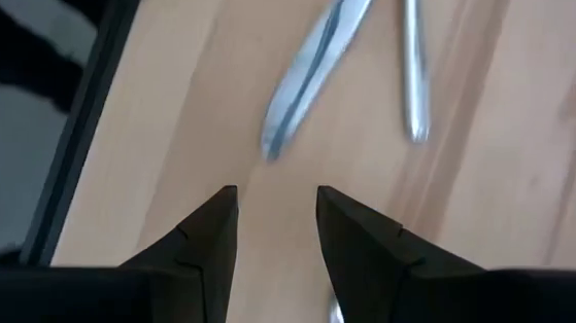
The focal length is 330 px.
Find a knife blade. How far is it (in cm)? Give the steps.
Pixel: (327, 41)
Endpoints: (305, 40), (337, 60)
Apparent size = √((337 − 305)² + (60 − 40)²) = 38 px
Real size ≈ 1.9 cm
Distance from the camera = focal length × real size ÷ apparent size = 330 × 1.9 ÷ 38 = 16.5 cm
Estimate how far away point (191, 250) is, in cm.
6.2
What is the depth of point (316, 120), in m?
0.168
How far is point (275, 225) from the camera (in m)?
0.167
